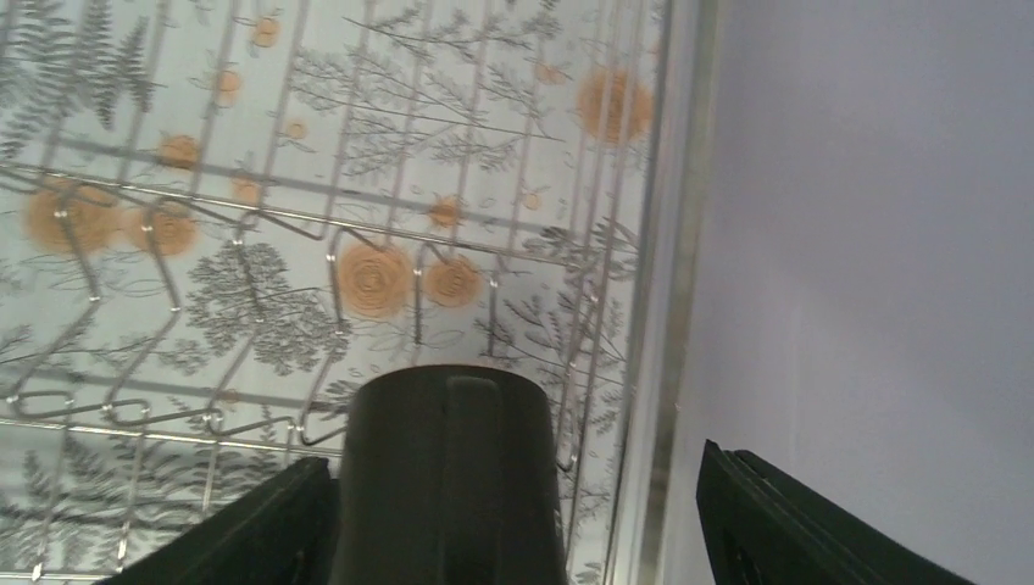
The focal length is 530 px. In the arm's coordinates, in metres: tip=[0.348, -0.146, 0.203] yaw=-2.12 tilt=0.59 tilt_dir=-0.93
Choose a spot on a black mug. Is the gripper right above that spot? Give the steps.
Black mug: at (450, 496)
Spot straight below the gripper: (474, 423)
Error right in the image ≈ -0.008 m
Error up in the image ≈ -0.021 m
Image right, in the arm's axes = (cos(yaw), sin(yaw)) = (cos(-2.12), sin(-2.12)) = (-0.522, -0.853)
Image up, in the arm's axes = (-sin(yaw), cos(yaw)) = (0.853, -0.522)
Move = error right × image right + error up × image up = -0.008 × (-0.522, -0.853) + (-0.021) × (0.853, -0.522) = (-0.014, 0.018) m
Target = tip + move = (0.348, -0.146) + (-0.014, 0.018) = (0.334, -0.128) m
Distance to move = √((-0.014)² + 0.018²) = 0.023 m
Lined up (within 0.02 m)? 0.023 ≥ 0.02, so no
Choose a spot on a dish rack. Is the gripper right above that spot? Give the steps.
Dish rack: at (324, 198)
Spot straight below the gripper: (474, 423)
Error right in the image ≈ -0.066 m
Error up in the image ≈ 0.105 m
Image right, in the arm's axes = (cos(yaw), sin(yaw)) = (cos(-2.12), sin(-2.12)) = (-0.522, -0.853)
Image up, in the arm's axes = (-sin(yaw), cos(yaw)) = (0.853, -0.522)
Move = error right × image right + error up × image up = -0.066 × (-0.522, -0.853) + 0.105 × (0.853, -0.522) = (0.124, 0.001) m
Target = tip + move = (0.348, -0.146) + (0.124, 0.001) = (0.472, -0.145) m
Distance to move = √(0.124² + 0.001²) = 0.124 m
Lined up (within 0.02 m)? 0.124 ≥ 0.02, so no
